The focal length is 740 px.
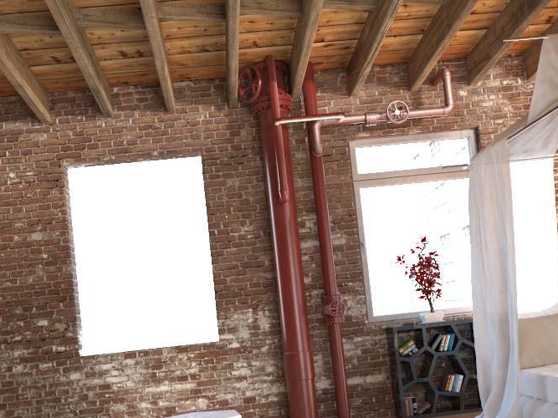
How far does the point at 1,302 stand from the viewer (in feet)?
22.1

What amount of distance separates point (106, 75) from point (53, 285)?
1976 mm

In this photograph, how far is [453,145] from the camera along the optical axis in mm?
7349

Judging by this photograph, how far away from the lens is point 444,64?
737 centimetres

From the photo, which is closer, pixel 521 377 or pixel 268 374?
pixel 521 377

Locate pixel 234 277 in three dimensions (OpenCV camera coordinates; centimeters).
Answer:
(-42, 65, 691)

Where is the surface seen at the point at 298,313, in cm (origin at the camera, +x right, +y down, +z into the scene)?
(18, 95, 659)

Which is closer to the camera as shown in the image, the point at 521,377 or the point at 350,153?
the point at 521,377

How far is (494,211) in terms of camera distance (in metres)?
5.40

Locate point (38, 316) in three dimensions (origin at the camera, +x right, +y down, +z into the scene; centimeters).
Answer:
(-221, 99, 673)

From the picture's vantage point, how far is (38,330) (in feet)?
22.0

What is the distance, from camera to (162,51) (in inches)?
228

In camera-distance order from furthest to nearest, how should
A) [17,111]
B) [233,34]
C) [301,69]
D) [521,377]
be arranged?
[17,111] → [301,69] → [233,34] → [521,377]

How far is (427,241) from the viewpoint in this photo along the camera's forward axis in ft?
23.6

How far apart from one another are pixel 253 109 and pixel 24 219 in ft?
7.71

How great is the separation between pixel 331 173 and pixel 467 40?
172 centimetres

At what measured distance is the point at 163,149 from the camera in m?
7.05

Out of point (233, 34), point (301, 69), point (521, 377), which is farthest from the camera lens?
point (301, 69)

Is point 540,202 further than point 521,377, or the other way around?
point 540,202

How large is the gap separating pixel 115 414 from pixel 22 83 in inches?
119

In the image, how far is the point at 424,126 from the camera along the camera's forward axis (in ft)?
23.8

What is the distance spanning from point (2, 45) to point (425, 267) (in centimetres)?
399

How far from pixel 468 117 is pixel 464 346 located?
222 cm
